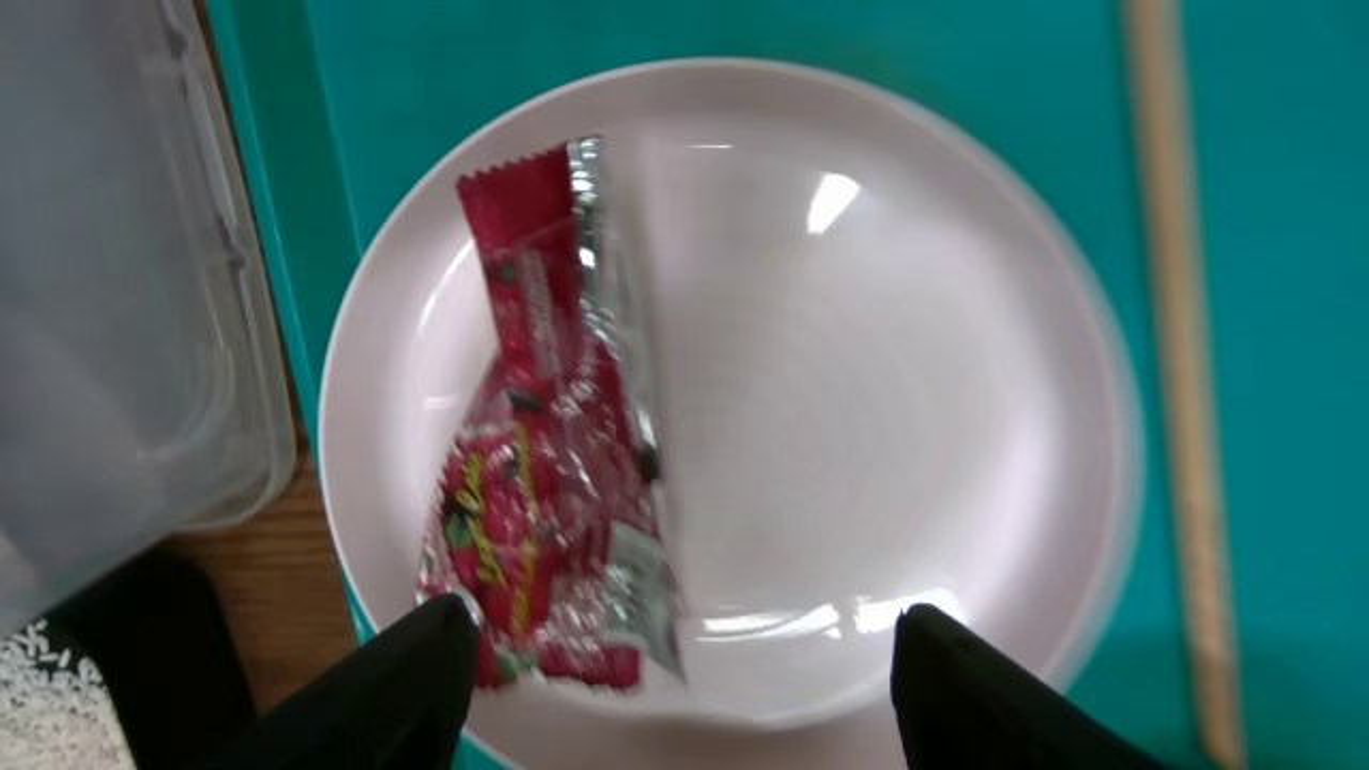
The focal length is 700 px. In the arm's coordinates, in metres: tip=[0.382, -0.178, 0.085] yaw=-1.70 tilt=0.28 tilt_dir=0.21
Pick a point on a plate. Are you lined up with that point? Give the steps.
Plate: pixel (901, 428)
Going straight down, the gripper lands at: (713, 454)
Offset right in the picture ~ 0.046 m
Offset up in the picture ~ 0.009 m
Picture right, in the arm's axes = (cos(yaw), sin(yaw)) = (cos(-1.70), sin(-1.70)) = (-0.129, -0.992)
Picture up, in the arm's axes = (-sin(yaw), cos(yaw)) = (0.992, -0.129)
Move = offset right * picture right + offset up * picture up = 0.046 * (-0.129, -0.992) + 0.009 * (0.992, -0.129) = (0.003, -0.047) m
Goal = tip + move = (0.382, -0.178) + (0.003, -0.047) = (0.385, -0.225) m
Distance to move = sqrt(0.003**2 + (-0.047)**2) = 0.047 m
Lined up (within 0.02 m)? 0.047 >= 0.02, so no
